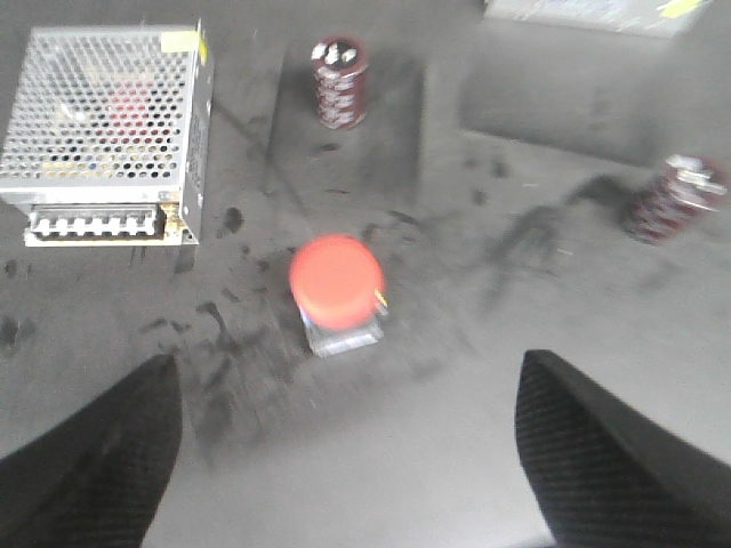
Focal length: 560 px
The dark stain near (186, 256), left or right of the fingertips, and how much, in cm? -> left by 9.2 cm
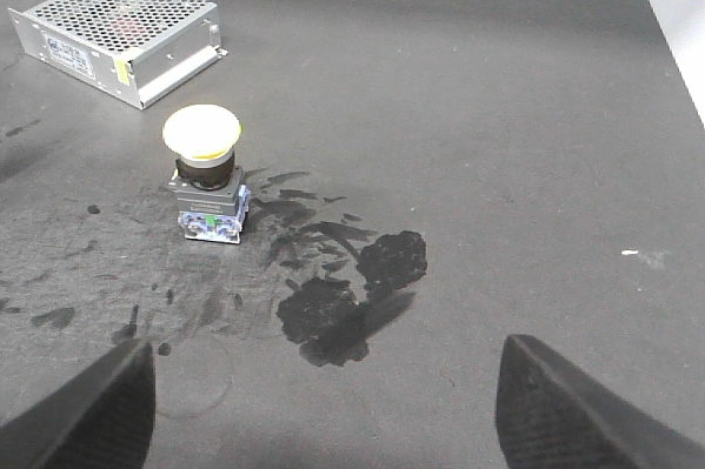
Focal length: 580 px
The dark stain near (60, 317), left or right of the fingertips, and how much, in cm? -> left by 13.8 cm
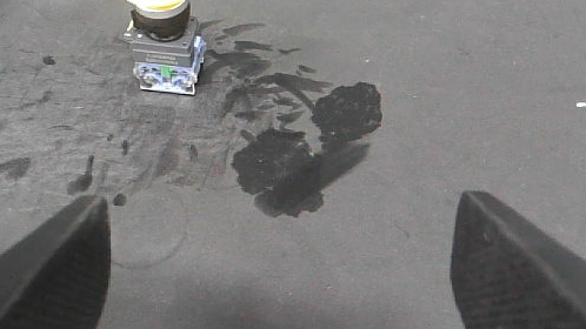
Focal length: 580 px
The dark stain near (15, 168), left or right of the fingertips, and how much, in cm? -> left by 13.8 cm
